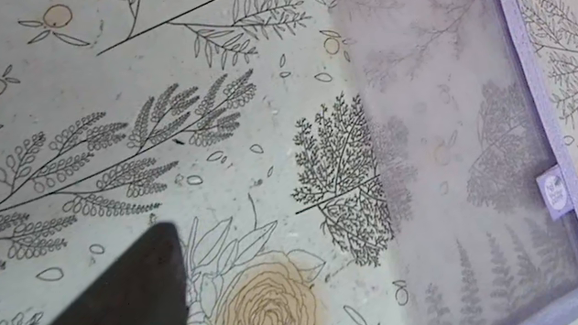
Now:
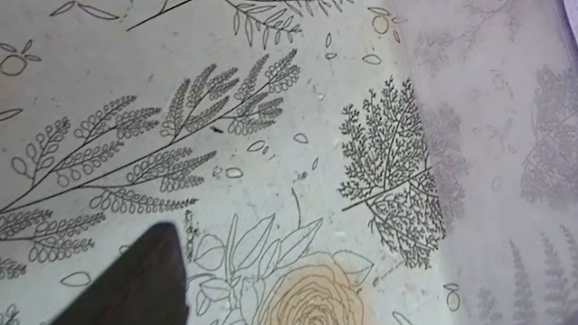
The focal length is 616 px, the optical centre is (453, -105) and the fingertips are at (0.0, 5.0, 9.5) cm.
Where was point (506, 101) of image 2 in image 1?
[451, 114]
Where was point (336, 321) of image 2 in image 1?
[290, 314]
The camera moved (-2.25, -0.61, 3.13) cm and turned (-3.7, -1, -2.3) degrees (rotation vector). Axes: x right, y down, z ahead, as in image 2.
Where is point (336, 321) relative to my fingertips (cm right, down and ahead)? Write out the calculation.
In image 1: (290, 314)
Lens distortion: small
Without the rotation = (290, 314) rotated by (3.7, 1, 2.3) degrees = (293, 250)
Disparity in y = 250 - 321 = -71 px
Pixels from centre = 250 - (-105) = 355 px
Depth = (focal length · move down - pixels from centre · move ahead) / disparity = (616 · (-0.61) - 355 · 3.13) / (-71) = (-375.76 - 1111.15) / (-71) = -1486.91 / (-71) = 20.9 cm
Right of the camera ≈ -4.0 cm
Down from the camera ≈ 13.5 cm
From the fingertips = (right, down, depth) - fingertips = (-4.0, 13.5, 20.9) - (0.0, 5.0, 9.5) = (-4.0, 8.5, 11.4) cm
If I closed now, would that point be between the fingertips? no
